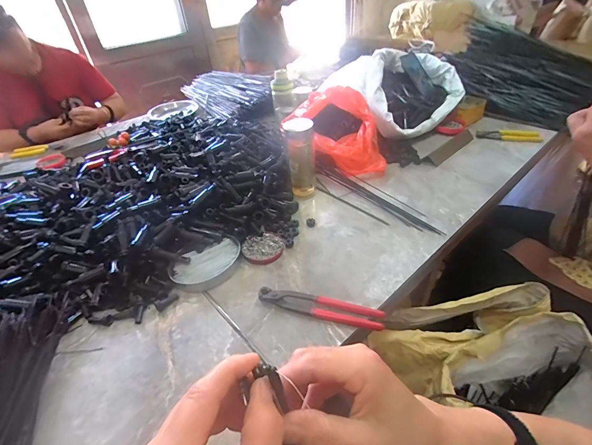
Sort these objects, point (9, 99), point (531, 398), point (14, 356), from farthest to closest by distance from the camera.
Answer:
1. point (9, 99)
2. point (531, 398)
3. point (14, 356)

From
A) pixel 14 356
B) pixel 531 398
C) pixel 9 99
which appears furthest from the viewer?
pixel 9 99

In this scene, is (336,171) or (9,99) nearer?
(336,171)

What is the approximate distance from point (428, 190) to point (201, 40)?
1.84m

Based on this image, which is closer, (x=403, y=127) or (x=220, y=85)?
(x=403, y=127)

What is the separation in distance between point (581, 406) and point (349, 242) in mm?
546

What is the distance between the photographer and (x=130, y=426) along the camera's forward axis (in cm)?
39.1

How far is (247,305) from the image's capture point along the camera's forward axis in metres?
0.53

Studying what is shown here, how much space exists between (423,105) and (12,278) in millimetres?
1053

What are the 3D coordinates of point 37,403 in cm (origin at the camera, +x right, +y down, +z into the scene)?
(-33.5, 23.4, 40.9)

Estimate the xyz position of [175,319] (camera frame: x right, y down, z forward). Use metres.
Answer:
(-0.196, 0.157, 0.513)

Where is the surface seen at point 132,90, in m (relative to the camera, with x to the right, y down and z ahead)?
(-0.952, -0.765, 1.838)

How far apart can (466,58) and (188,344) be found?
3.887 feet

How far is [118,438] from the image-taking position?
1.251 feet

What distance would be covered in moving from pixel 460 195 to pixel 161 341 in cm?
67.2

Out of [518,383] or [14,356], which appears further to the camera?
[518,383]

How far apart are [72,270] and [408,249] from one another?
24.06 inches

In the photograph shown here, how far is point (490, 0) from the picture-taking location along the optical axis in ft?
6.63

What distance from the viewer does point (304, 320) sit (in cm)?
49.5

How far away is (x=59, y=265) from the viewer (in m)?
0.56

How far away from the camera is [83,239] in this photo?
1.912 feet

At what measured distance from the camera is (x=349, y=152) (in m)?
0.79

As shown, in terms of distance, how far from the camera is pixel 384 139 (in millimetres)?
888
